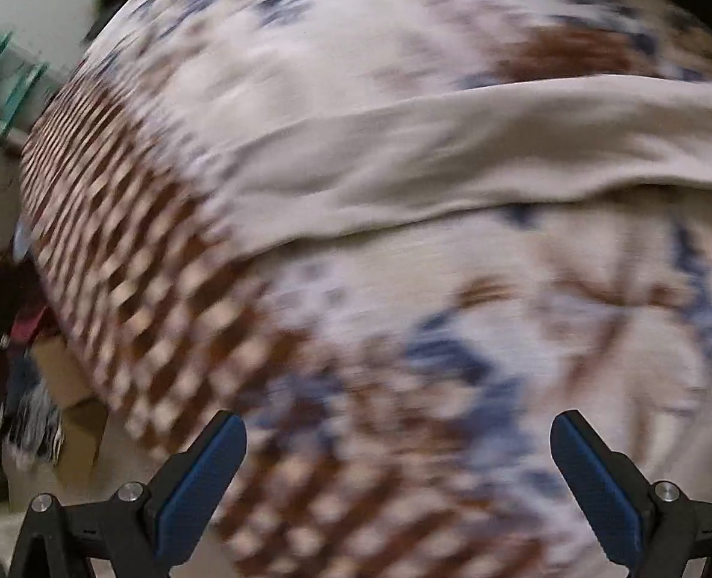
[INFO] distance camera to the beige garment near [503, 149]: 0.190 m
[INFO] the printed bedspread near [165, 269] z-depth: 0.249 m
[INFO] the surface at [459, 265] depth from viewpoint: 0.195 m
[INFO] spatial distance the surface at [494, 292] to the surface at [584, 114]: 0.129 m
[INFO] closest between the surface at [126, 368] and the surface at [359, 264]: the surface at [359, 264]
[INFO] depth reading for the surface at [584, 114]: 0.178 m
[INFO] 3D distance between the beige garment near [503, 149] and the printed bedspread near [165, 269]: 0.241 m
